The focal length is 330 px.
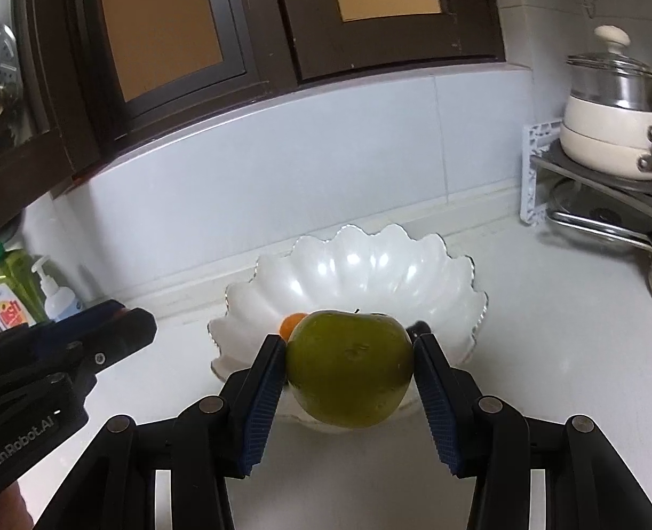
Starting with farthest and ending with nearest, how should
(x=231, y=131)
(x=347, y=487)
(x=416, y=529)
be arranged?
(x=231, y=131)
(x=347, y=487)
(x=416, y=529)

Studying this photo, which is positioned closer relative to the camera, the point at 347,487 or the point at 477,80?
the point at 347,487

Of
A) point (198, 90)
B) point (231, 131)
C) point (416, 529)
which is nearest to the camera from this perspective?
point (416, 529)

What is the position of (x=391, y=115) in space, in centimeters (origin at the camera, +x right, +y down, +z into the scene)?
(8.5, -19.9, 40.0)

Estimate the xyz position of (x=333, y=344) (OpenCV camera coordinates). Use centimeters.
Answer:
(0.2, 2.6, 10.7)

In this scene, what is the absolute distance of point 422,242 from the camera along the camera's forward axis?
38.6 centimetres

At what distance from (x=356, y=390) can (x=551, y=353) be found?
284 mm

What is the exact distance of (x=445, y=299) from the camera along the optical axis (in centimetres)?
33.5

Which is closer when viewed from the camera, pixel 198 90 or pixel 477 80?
pixel 477 80

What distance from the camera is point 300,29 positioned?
373 mm

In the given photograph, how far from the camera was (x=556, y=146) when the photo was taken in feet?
1.203

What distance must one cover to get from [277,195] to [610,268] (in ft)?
1.583

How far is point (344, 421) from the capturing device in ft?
0.351

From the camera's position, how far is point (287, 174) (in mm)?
424

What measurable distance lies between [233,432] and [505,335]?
0.325 m

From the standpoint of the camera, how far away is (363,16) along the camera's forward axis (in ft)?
1.253

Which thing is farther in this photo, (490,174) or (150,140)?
(490,174)

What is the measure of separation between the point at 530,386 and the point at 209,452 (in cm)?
30.0

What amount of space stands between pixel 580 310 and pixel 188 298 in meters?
0.546

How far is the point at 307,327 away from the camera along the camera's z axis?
11.5cm

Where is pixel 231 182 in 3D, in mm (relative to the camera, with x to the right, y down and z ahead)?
(-126, -108, 416)

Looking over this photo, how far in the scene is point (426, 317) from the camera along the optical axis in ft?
1.142

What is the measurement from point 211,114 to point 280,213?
0.598 feet
